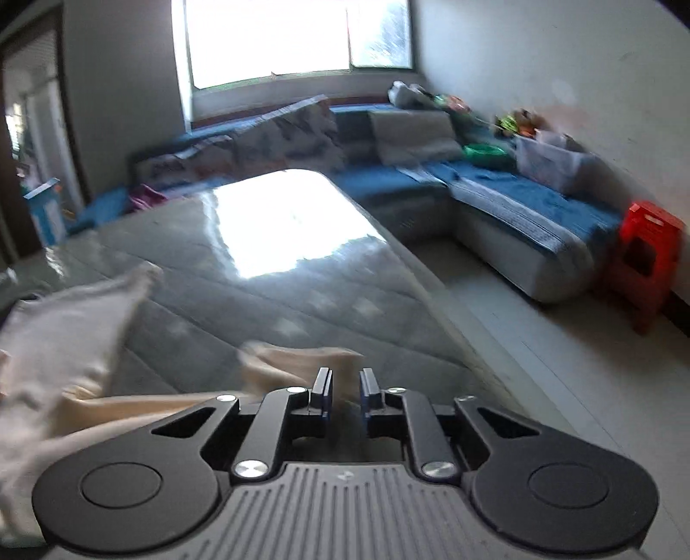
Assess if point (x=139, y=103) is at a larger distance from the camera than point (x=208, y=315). Yep.
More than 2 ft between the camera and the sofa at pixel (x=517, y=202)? Yep.
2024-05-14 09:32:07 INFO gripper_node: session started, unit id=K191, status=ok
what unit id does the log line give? the unit id in the log is K191.
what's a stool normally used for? sitting on
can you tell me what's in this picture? a gripper is held over a dark shiny table with some light-coloured cloth on it, in a living room with a sofa under a bright window and a stool off to the right.
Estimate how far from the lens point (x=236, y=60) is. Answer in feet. Approx. 6.6 ft.
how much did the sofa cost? can't tell from a photo
